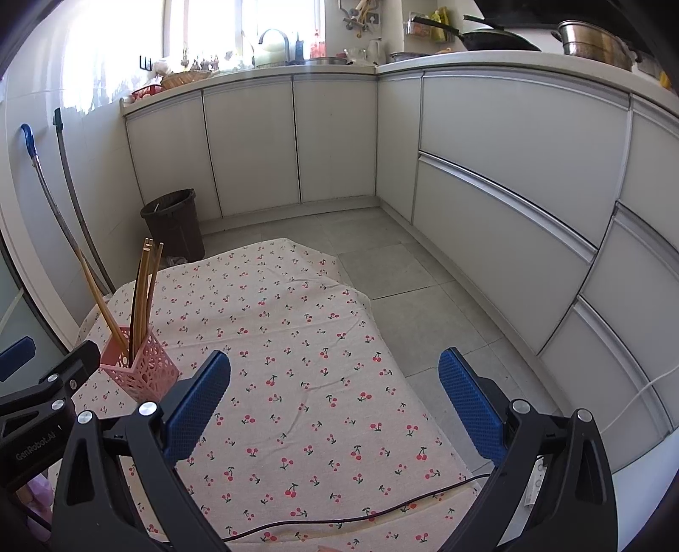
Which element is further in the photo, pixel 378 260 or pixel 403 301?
pixel 378 260

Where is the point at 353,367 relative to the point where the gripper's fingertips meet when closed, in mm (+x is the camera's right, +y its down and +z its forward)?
(25, 83, 221)

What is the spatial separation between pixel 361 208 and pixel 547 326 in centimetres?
111.0

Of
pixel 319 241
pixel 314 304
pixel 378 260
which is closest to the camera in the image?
pixel 314 304

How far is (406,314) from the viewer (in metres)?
0.78

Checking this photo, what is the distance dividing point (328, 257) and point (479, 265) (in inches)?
18.32

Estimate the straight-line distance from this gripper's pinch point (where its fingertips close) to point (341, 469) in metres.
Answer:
0.20

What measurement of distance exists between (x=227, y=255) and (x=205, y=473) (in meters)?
0.47

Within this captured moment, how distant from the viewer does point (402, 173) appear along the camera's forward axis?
103.0 cm

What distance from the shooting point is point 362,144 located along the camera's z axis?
1164 millimetres

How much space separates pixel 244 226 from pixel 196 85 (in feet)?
2.51

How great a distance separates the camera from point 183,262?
3.068 ft

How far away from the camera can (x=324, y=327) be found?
16.23 inches

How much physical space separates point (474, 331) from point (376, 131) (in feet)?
3.32

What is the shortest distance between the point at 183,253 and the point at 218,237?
10.77 inches

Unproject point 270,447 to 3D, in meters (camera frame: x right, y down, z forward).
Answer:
(-0.076, 0.197, 0.257)

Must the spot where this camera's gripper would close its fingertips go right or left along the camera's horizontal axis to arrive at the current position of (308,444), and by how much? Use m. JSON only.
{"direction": "left", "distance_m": 0.032}

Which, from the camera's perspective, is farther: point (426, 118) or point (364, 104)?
point (364, 104)

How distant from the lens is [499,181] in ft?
1.80

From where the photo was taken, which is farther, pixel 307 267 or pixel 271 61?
pixel 271 61

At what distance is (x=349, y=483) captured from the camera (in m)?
0.22

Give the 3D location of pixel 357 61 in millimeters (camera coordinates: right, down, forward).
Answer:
(132, -1245, 1096)

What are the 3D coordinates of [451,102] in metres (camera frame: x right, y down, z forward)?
(0.360, -0.548, 0.607)

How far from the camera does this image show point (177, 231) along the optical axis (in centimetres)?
90.2

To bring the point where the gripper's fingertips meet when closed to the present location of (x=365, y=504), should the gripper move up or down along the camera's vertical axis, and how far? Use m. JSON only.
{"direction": "down", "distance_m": 0.201}

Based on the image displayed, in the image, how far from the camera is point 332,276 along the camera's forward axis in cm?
57.5

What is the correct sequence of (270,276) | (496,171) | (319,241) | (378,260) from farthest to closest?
1. (319,241)
2. (378,260)
3. (496,171)
4. (270,276)
